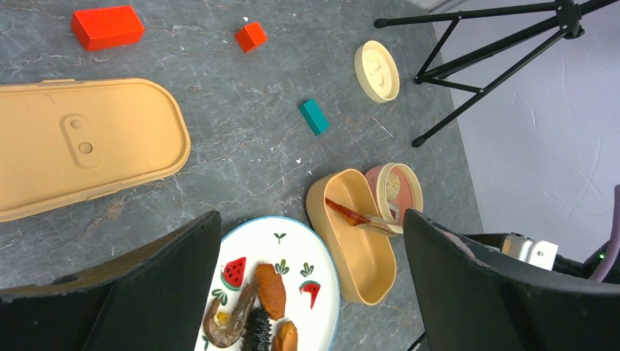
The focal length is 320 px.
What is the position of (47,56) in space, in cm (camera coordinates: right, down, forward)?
(-23.0, -10.3, 26.9)

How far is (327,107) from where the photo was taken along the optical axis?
1.660 ft

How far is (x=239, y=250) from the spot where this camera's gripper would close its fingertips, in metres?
0.225

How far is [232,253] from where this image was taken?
13.48 inches

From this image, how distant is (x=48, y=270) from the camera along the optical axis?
24.7 centimetres

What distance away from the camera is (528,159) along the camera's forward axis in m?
0.789

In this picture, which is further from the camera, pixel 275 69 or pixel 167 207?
pixel 275 69

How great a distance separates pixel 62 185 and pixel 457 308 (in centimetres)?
29.9

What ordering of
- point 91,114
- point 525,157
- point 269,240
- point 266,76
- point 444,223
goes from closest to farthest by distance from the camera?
point 91,114
point 269,240
point 266,76
point 444,223
point 525,157

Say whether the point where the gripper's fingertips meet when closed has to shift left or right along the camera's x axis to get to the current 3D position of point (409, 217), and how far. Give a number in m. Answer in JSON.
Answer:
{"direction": "right", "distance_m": 0.043}

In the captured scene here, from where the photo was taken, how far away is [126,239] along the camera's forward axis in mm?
286

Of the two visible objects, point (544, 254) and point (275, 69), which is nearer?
point (544, 254)

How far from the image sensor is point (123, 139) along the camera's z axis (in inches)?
11.47

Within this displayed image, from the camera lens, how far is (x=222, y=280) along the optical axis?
1.087 ft

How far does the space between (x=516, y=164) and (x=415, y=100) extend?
13.32 inches

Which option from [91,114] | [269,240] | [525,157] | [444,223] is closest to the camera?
[91,114]

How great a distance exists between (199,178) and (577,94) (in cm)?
83.1

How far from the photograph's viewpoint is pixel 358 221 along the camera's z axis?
1.504 feet

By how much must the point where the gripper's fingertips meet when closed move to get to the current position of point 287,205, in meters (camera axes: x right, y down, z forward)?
(-0.034, 0.020, 0.268)

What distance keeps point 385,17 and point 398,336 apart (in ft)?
2.081

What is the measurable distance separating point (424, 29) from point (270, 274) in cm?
75.1

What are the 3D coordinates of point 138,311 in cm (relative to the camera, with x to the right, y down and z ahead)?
(-4.4, 3.4, 7.8)

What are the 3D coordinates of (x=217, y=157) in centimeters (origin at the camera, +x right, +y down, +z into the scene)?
(-11.1, -2.2, 36.1)

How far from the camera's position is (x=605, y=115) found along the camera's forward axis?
684mm

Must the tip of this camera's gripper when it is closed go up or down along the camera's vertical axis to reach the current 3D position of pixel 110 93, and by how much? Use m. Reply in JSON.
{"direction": "up", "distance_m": 0.095}

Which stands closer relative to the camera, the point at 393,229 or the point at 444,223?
the point at 393,229

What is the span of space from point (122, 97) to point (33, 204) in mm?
116
